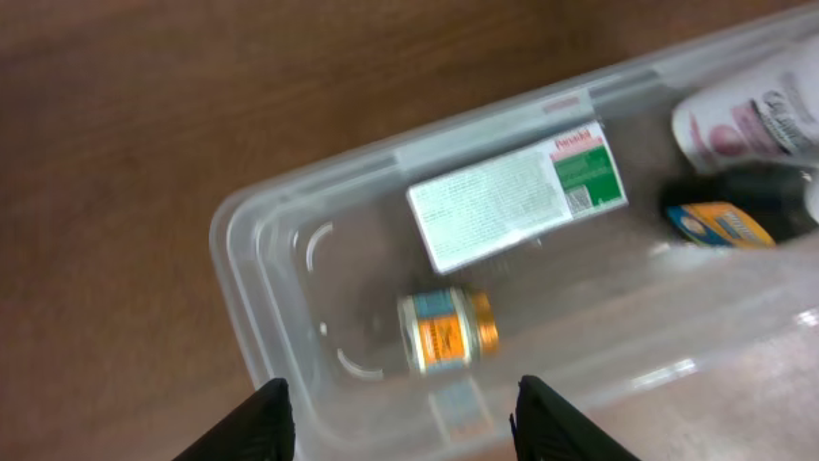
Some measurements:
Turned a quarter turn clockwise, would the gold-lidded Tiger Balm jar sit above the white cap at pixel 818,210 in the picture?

yes

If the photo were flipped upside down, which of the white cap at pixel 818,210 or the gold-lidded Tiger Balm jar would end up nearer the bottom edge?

the white cap

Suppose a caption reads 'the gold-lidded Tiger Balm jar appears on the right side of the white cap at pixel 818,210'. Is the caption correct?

no

